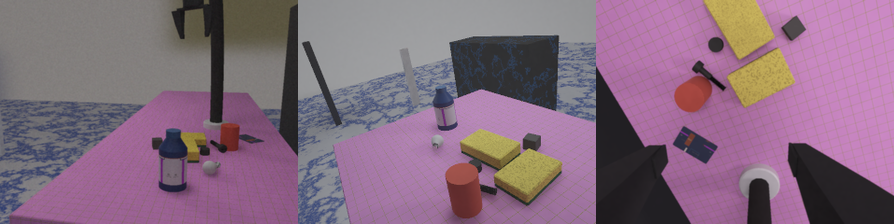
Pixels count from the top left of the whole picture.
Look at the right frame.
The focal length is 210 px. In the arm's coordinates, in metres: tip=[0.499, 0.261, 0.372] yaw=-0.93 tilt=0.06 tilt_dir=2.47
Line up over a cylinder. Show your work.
Cylinder: at (693, 94)
Spot straight below the gripper: (748, 70)
Gap right in the image ≈ -0.092 m
Gap up in the image ≈ -0.031 m
Image right, in the arm's axes = (cos(yaw), sin(yaw)) = (cos(-0.93), sin(-0.93)) = (0.598, -0.802)
Image up, in the arm's axes = (-sin(yaw), cos(yaw)) = (0.802, 0.598)
Move = gap right × image right + gap up × image up = -0.092 × (0.598, -0.802) + (-0.031) × (0.802, 0.598) = (-0.080, 0.055) m
Goal = tip + move = (0.499, 0.261) + (-0.080, 0.055) = (0.419, 0.316) m
Length of the move = √((-0.080)² + 0.055²) = 0.097 m
Lined up already (within 0.02 m)? 0.097 ≥ 0.02, so no
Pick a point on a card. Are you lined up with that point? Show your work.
Card: at (695, 145)
Spot straight below the gripper: (748, 70)
Gap right in the image ≈ -0.121 m
Gap up in the image ≈ -0.163 m
Image right, in the arm's axes = (cos(yaw), sin(yaw)) = (cos(-0.93), sin(-0.93)) = (0.598, -0.802)
Image up, in the arm's axes = (-sin(yaw), cos(yaw)) = (0.802, 0.598)
Move = gap right × image right + gap up × image up = -0.121 × (0.598, -0.802) + (-0.163) × (0.802, 0.598) = (-0.203, 0.000) m
Goal = tip + move = (0.499, 0.261) + (-0.203, 0.000) = (0.296, 0.261) m
Length of the move = √((-0.203)² + 0.000²) = 0.203 m
Lined up (within 0.02 m)? 0.203 ≥ 0.02, so no
